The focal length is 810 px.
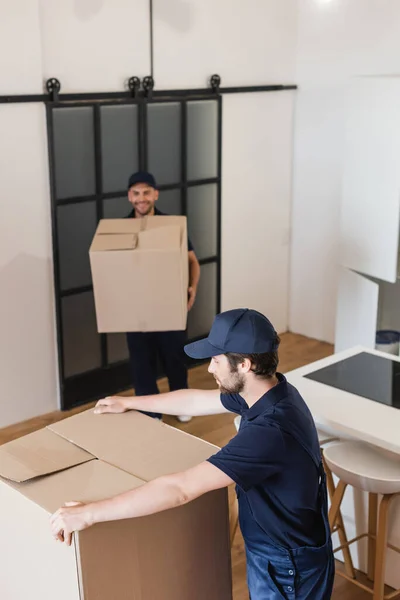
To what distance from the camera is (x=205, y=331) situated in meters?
5.60

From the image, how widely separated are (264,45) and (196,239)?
1.40m

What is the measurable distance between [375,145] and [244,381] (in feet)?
9.38

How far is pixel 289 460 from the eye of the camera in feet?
6.64

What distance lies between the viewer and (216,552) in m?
2.20

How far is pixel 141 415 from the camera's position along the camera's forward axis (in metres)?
2.42

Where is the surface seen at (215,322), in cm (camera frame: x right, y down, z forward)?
(4, 6, 214)

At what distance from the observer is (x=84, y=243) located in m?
4.73

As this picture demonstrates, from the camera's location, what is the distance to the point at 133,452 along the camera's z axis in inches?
85.9

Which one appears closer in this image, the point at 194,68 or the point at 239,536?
the point at 239,536

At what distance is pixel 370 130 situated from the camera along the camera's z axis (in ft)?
15.1

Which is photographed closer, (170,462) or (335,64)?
(170,462)

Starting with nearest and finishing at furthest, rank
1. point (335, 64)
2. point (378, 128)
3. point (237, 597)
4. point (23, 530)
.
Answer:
point (23, 530), point (237, 597), point (378, 128), point (335, 64)

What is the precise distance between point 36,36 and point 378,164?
2.00 m

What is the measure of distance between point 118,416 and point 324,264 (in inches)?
144

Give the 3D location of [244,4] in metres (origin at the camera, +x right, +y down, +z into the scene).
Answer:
(0.29, -1.91, 5.24)

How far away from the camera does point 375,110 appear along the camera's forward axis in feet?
14.9

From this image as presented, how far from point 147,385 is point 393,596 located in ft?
6.19

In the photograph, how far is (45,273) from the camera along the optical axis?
454 centimetres

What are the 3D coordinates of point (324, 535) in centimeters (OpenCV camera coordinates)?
(33, 63, 217)

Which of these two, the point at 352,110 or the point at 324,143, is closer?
the point at 352,110

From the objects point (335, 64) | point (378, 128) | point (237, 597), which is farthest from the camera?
point (335, 64)

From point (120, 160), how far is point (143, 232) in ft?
3.72
